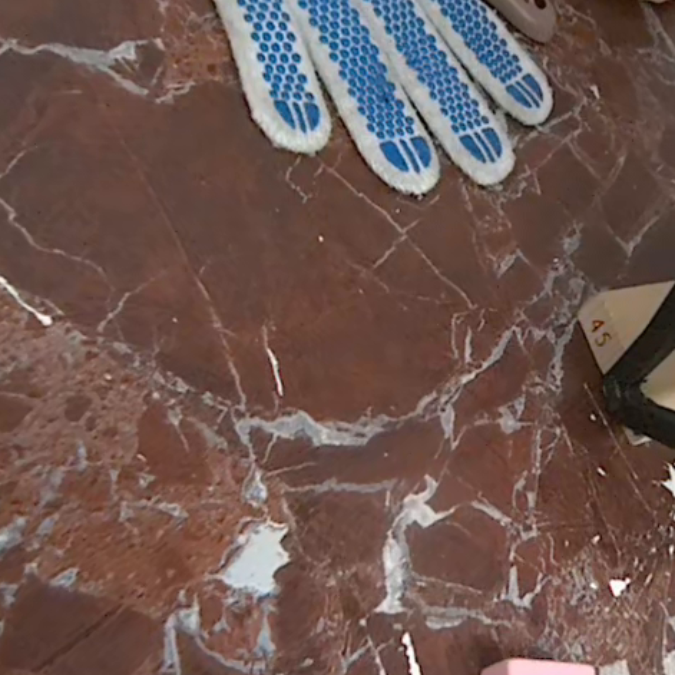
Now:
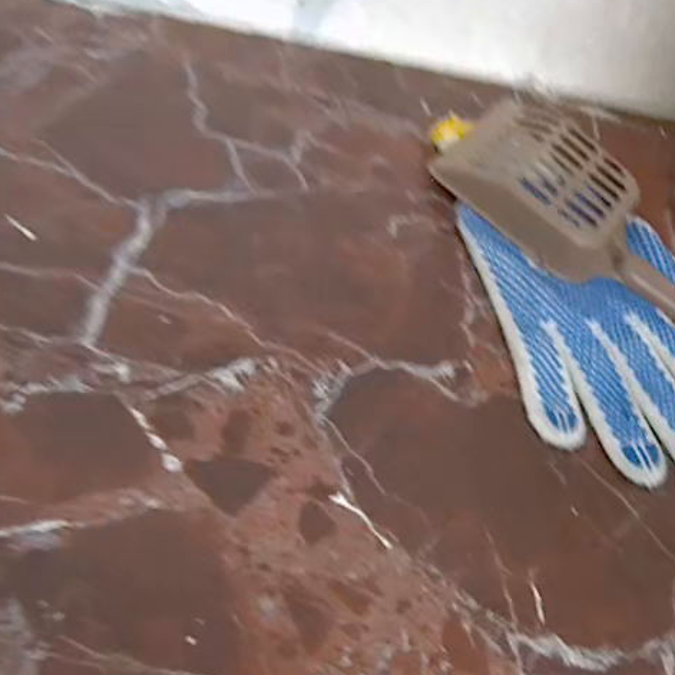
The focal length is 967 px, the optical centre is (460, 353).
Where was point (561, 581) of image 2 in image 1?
[306, 336]
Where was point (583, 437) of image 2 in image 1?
[330, 136]
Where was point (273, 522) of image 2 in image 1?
out of view
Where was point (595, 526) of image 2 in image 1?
[350, 256]
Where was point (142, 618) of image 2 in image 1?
out of view
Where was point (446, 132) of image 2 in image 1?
out of view
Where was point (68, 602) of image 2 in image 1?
out of view
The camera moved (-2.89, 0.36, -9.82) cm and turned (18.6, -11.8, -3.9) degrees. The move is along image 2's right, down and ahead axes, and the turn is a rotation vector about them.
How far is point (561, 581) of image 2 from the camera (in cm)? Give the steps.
Same point in image 1: (306, 336)
Lens distortion: small, but non-square pixels can throw off triangulation
Depth by eye ≈ 37.4 cm
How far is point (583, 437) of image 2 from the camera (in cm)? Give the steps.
Same point in image 1: (330, 136)
Lens distortion: small, but non-square pixels can throw off triangulation
Depth by eye ≈ 42.3 cm
